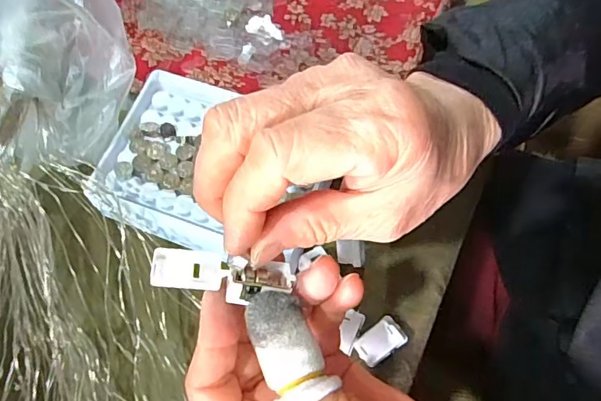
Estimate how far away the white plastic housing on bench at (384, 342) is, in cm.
26.7
